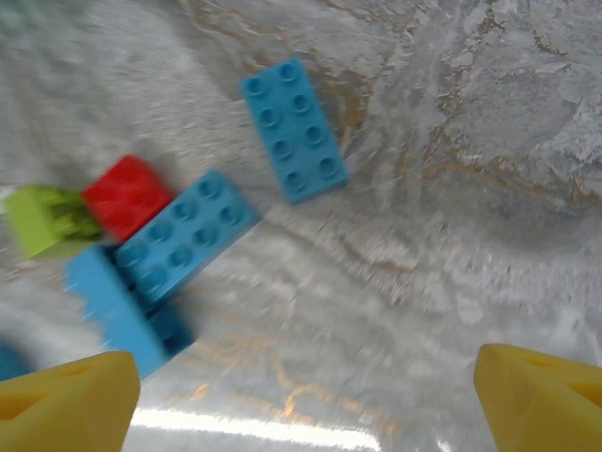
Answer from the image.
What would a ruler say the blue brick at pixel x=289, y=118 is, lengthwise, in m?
0.065 m
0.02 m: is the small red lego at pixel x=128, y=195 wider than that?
Yes
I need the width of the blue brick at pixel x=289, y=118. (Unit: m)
0.031 m
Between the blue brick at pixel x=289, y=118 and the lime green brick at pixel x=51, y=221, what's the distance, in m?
0.121 m
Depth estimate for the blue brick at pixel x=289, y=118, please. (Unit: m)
0.172 m
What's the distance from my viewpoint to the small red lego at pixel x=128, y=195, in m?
0.179 m
